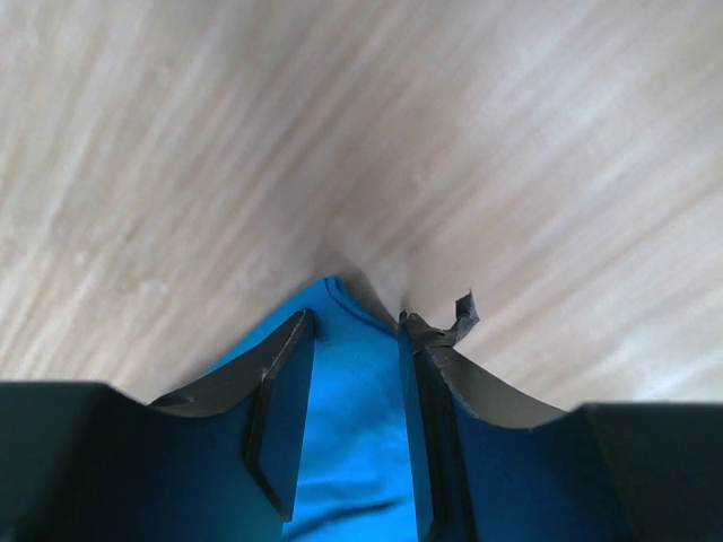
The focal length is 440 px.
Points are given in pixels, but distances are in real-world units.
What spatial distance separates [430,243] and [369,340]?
4.3 cm

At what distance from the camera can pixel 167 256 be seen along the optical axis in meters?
0.153

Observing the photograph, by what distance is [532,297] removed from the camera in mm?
143

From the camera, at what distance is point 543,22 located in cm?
10.6

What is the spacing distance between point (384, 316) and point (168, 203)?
8.1 cm

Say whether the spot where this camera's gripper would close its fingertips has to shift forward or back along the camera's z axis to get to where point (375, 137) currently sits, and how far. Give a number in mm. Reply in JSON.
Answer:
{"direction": "back", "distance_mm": 25}

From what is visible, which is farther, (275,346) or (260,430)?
(275,346)

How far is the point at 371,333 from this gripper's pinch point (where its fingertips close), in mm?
9

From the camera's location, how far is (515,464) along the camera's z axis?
0.049 metres

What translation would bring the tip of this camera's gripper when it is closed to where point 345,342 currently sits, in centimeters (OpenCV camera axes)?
(-0.4, 0.8, 1.0)

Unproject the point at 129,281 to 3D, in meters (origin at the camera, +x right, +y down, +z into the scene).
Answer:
(-0.085, 0.004, 0.160)

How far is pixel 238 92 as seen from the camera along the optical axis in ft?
0.406

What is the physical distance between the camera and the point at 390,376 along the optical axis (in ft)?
0.547

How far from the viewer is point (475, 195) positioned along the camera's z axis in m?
0.129

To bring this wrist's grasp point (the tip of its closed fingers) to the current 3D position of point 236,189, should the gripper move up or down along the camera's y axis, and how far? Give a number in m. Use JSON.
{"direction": "up", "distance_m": 0.043}

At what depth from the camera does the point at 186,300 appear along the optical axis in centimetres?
16.1

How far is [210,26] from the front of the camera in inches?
4.59

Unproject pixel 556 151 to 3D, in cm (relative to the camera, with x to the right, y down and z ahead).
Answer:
(5.3, -3.2, 12.0)

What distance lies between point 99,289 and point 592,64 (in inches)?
6.88

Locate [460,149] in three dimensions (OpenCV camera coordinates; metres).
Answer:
(0.027, -0.034, 0.123)

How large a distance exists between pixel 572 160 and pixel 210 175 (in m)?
0.106

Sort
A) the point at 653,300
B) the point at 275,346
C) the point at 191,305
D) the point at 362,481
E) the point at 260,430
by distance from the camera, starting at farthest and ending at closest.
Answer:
the point at 362,481
the point at 191,305
the point at 653,300
the point at 275,346
the point at 260,430

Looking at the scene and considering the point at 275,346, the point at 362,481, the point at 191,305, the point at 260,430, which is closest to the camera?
the point at 260,430

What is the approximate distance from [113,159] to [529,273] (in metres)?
0.136

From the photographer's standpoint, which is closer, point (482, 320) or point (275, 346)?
point (275, 346)

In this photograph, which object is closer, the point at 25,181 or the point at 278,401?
the point at 278,401

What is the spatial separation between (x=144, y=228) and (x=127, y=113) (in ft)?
0.123
